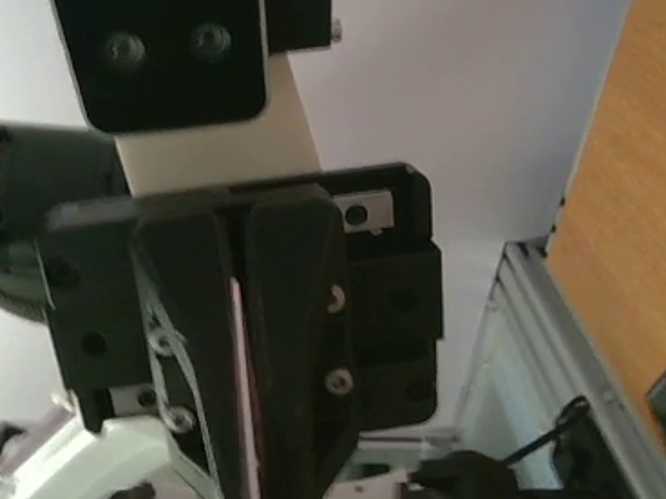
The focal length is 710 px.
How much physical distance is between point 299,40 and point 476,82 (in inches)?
20.30

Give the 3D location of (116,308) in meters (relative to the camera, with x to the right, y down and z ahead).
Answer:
(-0.054, 0.015, 0.173)

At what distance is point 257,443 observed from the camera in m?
0.12

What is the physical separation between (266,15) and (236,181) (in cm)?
4.5

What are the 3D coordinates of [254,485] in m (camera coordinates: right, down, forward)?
(-0.012, 0.036, 0.108)

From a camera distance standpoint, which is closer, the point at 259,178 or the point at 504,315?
the point at 259,178

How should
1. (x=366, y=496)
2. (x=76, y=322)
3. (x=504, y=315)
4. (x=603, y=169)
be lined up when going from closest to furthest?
(x=76, y=322), (x=366, y=496), (x=603, y=169), (x=504, y=315)

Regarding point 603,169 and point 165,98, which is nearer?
point 165,98

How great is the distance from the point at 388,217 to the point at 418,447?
2.477 ft

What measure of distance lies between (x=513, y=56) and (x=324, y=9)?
20.40 inches

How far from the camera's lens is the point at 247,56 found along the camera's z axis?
0.507 feet

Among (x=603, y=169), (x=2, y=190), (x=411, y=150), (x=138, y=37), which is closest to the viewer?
(x=138, y=37)

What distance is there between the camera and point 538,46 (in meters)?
0.63

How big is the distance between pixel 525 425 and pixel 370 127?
0.32m

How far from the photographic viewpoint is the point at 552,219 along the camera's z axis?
2.424 feet

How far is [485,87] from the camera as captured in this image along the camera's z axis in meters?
0.65

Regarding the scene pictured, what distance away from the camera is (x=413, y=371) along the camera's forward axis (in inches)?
7.39

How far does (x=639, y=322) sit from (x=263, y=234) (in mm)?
436

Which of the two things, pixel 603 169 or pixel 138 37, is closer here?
pixel 138 37

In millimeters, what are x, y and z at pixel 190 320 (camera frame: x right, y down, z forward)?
(-27, 13, 132)

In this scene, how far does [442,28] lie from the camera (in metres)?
0.62

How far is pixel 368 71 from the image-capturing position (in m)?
0.63

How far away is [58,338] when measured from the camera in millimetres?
174
